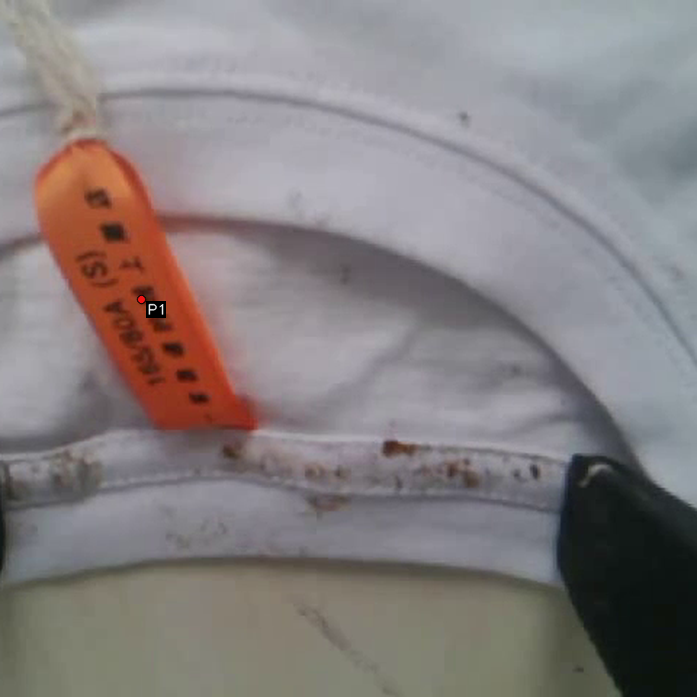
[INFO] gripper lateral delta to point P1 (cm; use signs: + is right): -2.0
